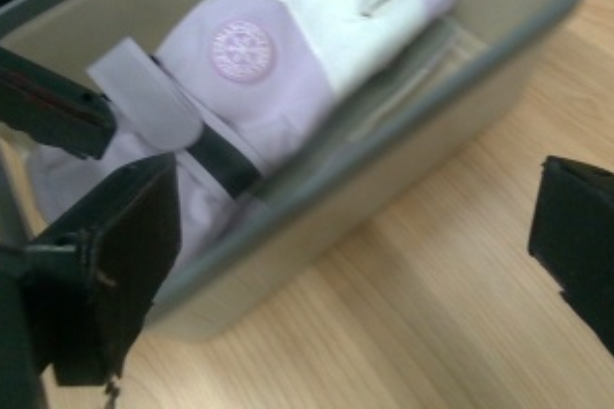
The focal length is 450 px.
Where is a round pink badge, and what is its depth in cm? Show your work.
Position in the image: (241, 46)
Endpoints: (241, 21), (241, 82)
Span in pixels = 82 - 21 = 61 px
Real span: about 2.9 cm
Depth = focal length * real span / span in pixels = 450 * 2.9 / 61 = 21.4 cm
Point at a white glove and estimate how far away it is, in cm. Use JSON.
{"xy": [308, 36], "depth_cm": 21.7}
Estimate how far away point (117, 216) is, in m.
0.07
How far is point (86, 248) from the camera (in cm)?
6.3
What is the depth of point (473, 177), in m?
0.24
